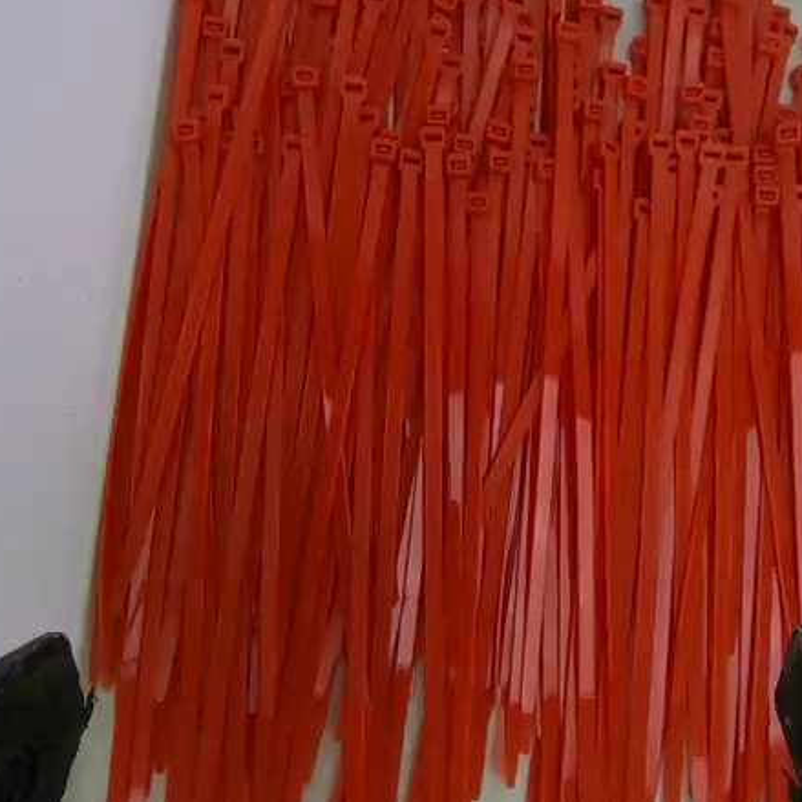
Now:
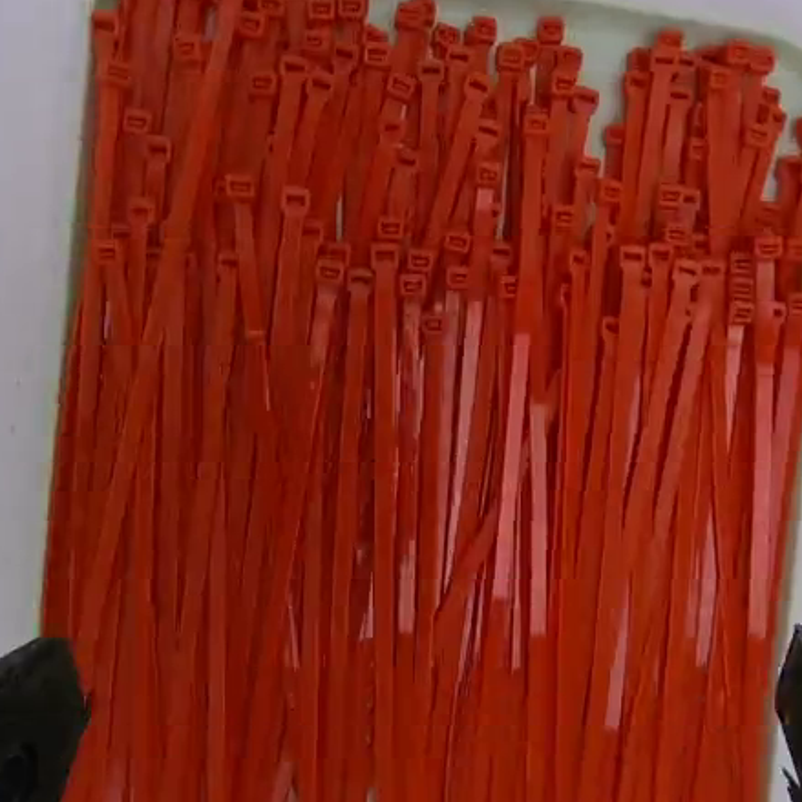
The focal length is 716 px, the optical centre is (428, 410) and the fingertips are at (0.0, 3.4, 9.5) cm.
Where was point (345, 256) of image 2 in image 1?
[397, 138]
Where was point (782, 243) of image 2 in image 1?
[801, 131]
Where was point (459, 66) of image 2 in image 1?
out of view
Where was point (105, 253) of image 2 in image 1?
[184, 129]
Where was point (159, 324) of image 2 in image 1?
[228, 201]
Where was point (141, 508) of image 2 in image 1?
[204, 378]
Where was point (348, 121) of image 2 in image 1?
[399, 31]
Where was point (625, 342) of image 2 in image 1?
[657, 222]
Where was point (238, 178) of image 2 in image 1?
[303, 68]
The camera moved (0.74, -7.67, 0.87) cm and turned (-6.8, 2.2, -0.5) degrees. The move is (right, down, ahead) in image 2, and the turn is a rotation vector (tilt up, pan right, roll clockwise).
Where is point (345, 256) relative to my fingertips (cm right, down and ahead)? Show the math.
Same point in image 1: (397, 138)
Lens distortion: small
Corrected for the turn = (397, 138) rotated by (6.8, -2.2, 0.5) degrees = (370, 34)
Disparity in y = 34 - 256 = -222 px
Pixels from centre = 34 - 410 = -376 px
Depth = (focal length * move down - pixels from centre * move ahead) / disparity = (716 * (-7.67) - (-376) * 0.87) / (-222) = (-5491.72 - (-327.12)) / (-222) = -5164.6 / (-222) = 23.3 cm
Right of the camera = (x - centre x) * depth / focal length = (345 - 428) * 23.3 / 716 = -2.7 cm
Down from the camera = (y - centre y) * depth / focal length = (256 - 410) * 23.3 / 716 = -5.0 cm
From the fingertips = (right, down, depth) - fingertips = (-2.7, -5.0, 23.3) - (0.0, 3.4, 9.5) = (-2.7, -8.4, 13.8) cm
Would the fingertips close on that exact spot? no
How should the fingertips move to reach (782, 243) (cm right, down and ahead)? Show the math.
Same point in image 1: (801, 131)
Lens distortion: small
Corrected for the turn = (801, 131) rotated by (6.8, -2.2, 0.5) degrees = (789, 38)
Disparity in y = 38 - 243 = -205 px
Pixels from centre = 38 - 410 = -372 px
Depth = (focal length * move down - pixels from centre * move ahead) / disparity = (716 * (-7.67) - (-372) * 0.87) / (-205) = (-5491.72 - (-323.64)) / (-205) = -5168.08 / (-205) = 25.2 cm
Right of the camera = (x - centre x) * depth / focal length = (782 - 428) * 25.2 / 716 = 12.5 cm
Down from the camera = (y - centre y) * depth / focal length = (243 - 410) * 25.2 / 716 = -5.9 cm
From the fingertips = (right, down, depth) - fingertips = (12.5, -5.9, 25.2) - (0.0, 3.4, 9.5) = (12.5, -9.3, 15.7) cm
Would the fingertips close on that exact spot? no
